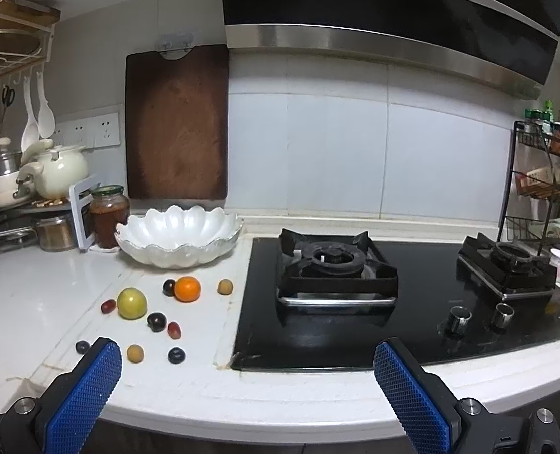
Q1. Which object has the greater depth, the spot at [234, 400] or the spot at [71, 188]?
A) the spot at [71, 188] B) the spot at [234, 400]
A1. A

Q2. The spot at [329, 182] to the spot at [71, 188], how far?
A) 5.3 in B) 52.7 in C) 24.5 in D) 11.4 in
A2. C

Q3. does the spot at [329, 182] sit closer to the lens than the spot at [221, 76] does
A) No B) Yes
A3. A

